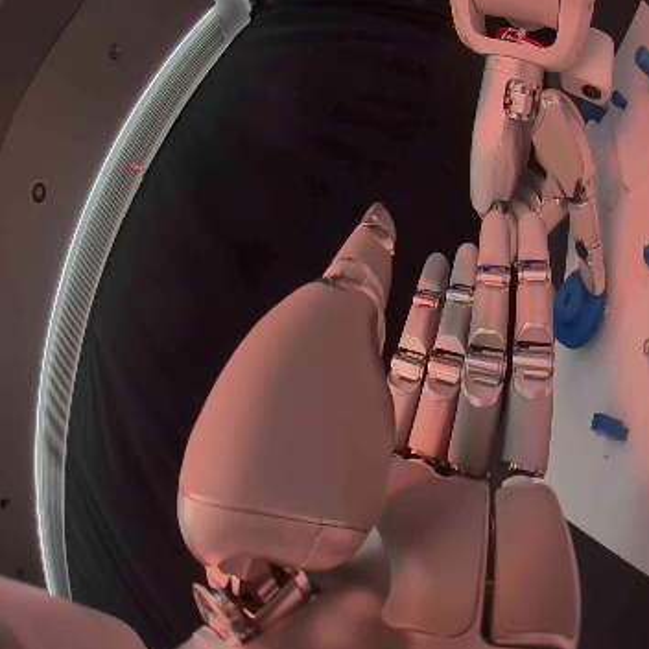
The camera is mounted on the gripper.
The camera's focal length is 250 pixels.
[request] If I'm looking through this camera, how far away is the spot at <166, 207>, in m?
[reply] 0.895 m
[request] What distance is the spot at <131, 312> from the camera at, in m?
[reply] 0.850 m
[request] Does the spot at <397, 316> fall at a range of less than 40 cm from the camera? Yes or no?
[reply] no
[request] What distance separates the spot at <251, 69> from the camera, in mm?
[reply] 940 mm
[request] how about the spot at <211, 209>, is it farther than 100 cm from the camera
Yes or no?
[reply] no
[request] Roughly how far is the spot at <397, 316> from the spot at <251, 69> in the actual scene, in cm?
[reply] 115.6 cm
